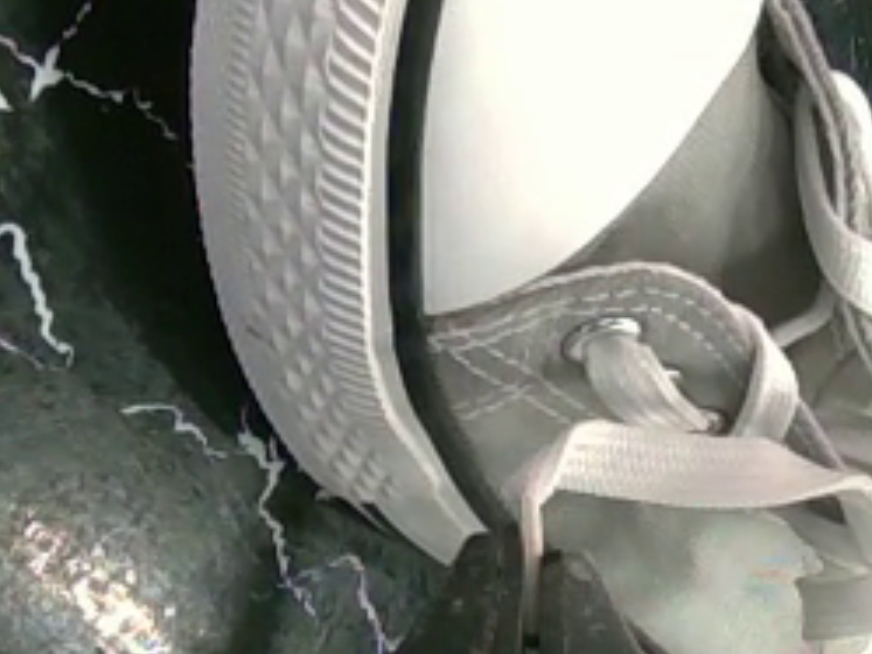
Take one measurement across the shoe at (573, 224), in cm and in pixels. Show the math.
Real span: about 8.6 cm
Edges: (264, 403), (834, 75)
Span in the image = sqrt((834 - 264)^2 + (403 - 75)^2) = 658 px
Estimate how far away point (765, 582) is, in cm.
22.2
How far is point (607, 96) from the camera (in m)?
0.151
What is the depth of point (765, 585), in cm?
22.2
